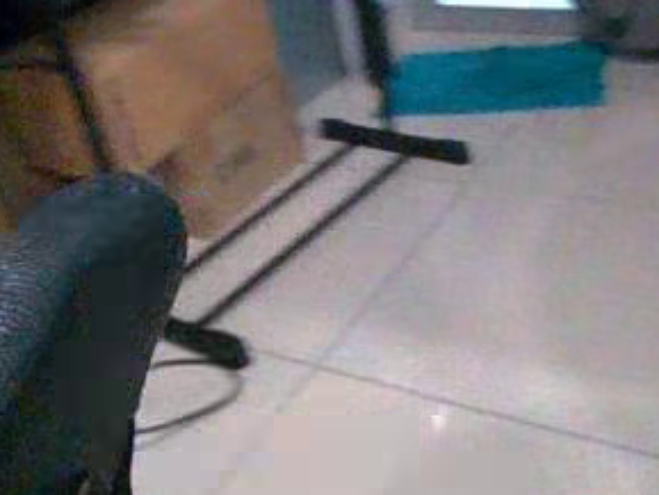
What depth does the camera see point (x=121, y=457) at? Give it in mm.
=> It's about 94 mm away.
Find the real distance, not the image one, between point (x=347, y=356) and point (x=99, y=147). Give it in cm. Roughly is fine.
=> Close to 46 cm.
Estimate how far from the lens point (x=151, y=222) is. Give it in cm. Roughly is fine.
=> Maybe 10 cm.
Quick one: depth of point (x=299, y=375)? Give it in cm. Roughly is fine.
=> 134 cm or so.
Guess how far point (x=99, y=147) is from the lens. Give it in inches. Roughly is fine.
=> It's roughly 52 in from the lens.
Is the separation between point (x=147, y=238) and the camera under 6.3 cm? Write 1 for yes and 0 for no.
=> 0
